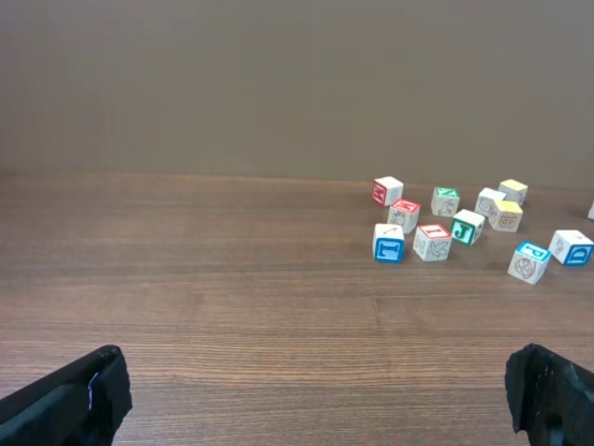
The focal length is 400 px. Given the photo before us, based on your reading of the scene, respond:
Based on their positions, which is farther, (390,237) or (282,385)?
(390,237)

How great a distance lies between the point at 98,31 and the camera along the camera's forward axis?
0.539m

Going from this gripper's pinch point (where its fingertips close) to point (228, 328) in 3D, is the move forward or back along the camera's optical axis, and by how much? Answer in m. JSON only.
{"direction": "forward", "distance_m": 0.251}

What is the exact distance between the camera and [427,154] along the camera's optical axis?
61.2 cm

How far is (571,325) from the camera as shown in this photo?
353 millimetres

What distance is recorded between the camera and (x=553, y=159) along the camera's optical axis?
609 mm

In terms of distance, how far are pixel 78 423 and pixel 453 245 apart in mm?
451

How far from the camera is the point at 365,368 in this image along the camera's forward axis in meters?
0.311

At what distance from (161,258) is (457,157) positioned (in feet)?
1.488

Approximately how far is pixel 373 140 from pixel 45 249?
442 millimetres

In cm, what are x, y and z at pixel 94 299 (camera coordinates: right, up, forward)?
(-18.4, -6.9, 37.8)

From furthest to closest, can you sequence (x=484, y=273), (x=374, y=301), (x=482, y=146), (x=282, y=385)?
1. (x=482, y=146)
2. (x=484, y=273)
3. (x=374, y=301)
4. (x=282, y=385)

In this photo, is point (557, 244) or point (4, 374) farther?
point (557, 244)

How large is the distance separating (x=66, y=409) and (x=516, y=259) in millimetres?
435

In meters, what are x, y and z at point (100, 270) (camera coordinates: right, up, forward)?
(-0.196, -0.048, 0.415)

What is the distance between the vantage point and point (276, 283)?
1.325ft

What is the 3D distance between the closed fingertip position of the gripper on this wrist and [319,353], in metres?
0.240

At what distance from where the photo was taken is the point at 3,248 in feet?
1.458

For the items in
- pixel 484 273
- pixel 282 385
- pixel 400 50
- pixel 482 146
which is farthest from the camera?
pixel 482 146

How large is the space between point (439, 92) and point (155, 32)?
396mm

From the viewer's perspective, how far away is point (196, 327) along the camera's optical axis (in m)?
0.347

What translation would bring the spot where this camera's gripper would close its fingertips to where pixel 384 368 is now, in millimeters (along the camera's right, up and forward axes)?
(63, -80, 216)

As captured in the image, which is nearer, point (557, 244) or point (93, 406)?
point (93, 406)

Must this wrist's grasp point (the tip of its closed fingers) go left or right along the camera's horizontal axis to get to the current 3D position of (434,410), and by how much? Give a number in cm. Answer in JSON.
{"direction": "right", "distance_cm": 9.3}

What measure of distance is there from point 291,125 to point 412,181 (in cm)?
21.2

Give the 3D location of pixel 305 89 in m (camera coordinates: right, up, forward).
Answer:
(0.012, 0.188, 0.569)

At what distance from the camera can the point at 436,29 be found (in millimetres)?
523
